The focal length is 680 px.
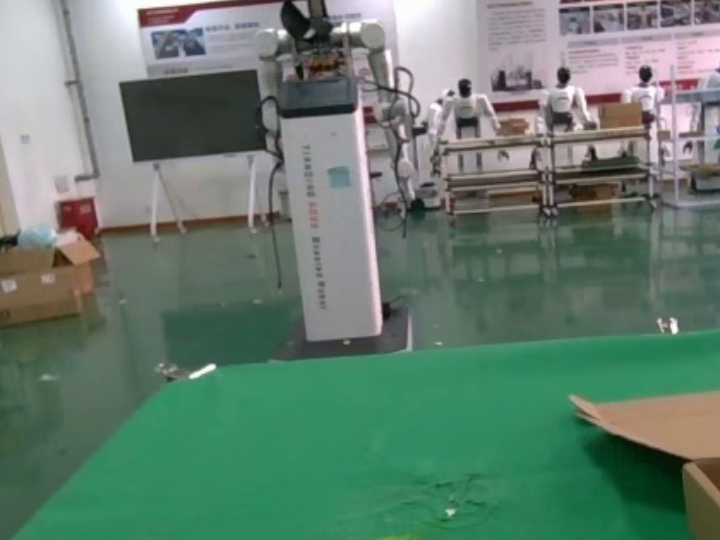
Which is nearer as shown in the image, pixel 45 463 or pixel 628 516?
pixel 628 516

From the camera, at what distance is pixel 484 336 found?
3.18 meters

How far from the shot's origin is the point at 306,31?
282.1 centimetres

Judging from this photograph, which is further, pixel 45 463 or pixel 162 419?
pixel 45 463

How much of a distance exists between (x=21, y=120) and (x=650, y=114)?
564.2cm

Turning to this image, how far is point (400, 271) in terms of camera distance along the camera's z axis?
448.7 centimetres

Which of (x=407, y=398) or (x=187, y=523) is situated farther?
(x=407, y=398)

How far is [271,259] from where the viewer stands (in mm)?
5241

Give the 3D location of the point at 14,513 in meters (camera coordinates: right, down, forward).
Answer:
(-1.087, 0.770, 2.163)

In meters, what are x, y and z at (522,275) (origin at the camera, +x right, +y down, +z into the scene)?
(1.008, 0.033, 4.116)

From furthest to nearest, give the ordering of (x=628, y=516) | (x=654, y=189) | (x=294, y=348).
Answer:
(x=654, y=189), (x=294, y=348), (x=628, y=516)

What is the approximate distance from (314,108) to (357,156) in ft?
0.84

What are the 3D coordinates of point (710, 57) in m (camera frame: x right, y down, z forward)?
(3.341, -2.030, 6.227)

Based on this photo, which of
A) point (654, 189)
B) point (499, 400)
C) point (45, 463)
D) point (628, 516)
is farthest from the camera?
point (654, 189)

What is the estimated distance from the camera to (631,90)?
636.3 cm

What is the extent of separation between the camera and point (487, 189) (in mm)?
5898

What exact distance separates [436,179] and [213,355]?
3.26m

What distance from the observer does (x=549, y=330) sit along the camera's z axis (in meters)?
3.13

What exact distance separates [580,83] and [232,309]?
4.24 m

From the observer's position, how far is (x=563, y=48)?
639.5 cm

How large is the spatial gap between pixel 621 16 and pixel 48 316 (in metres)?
5.53

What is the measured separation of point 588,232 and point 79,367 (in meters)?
3.54

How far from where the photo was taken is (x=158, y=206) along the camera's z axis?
6.96 m
